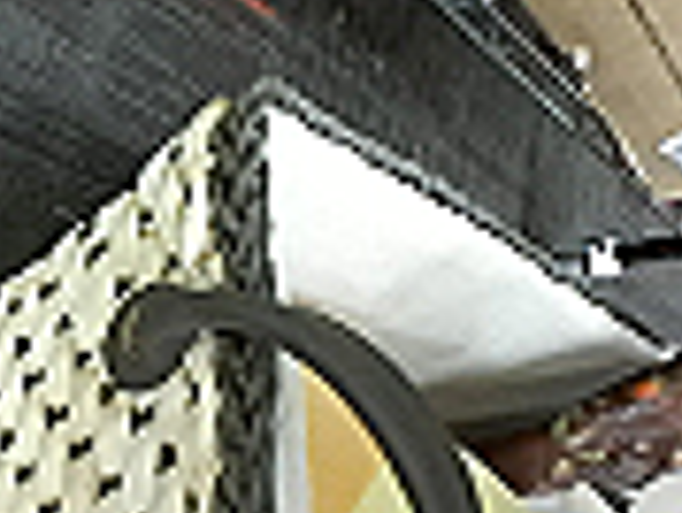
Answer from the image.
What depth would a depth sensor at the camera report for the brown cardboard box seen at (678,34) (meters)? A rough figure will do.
0.48 meters
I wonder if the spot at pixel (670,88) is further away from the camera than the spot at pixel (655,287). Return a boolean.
false
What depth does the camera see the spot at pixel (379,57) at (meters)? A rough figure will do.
0.72 meters
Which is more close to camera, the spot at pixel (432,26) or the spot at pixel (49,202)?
the spot at pixel (49,202)
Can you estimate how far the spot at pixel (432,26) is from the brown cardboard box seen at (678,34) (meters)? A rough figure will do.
0.36 meters
